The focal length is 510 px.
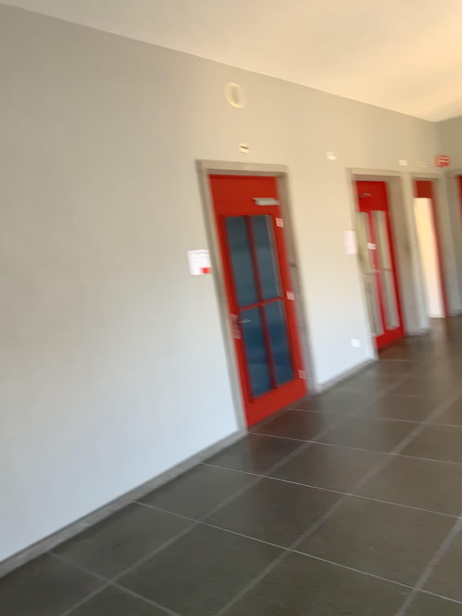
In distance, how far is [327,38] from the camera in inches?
169

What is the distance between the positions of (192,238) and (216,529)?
7.49 feet

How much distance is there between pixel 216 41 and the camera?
4215 millimetres

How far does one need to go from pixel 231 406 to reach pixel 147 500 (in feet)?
4.03

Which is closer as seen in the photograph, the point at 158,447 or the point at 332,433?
the point at 158,447

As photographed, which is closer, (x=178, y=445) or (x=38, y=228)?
(x=38, y=228)

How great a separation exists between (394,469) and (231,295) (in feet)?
6.49

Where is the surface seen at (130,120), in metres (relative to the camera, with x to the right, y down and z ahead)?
(-0.75, -1.36, 3.86)

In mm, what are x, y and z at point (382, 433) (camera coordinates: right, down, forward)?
(1237, 1068, 4164)

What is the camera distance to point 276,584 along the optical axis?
8.11ft

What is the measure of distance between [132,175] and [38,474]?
7.10 ft

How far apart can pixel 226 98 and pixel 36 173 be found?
216cm

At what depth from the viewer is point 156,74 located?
4.09 metres

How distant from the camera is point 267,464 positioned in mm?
3904

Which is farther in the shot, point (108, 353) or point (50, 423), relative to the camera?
point (108, 353)

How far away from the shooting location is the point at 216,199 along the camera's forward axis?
458cm

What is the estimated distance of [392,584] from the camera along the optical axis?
7.77 ft

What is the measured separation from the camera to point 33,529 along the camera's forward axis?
3119 millimetres

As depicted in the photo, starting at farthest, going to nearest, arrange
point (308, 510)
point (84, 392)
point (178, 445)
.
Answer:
point (178, 445) → point (84, 392) → point (308, 510)

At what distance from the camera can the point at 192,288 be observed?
14.0ft

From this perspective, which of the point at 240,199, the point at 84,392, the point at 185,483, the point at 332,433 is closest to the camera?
the point at 84,392

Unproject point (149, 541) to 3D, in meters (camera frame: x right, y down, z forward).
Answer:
(-0.48, 1.42, 3.04)

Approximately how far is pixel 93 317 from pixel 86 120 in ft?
4.49
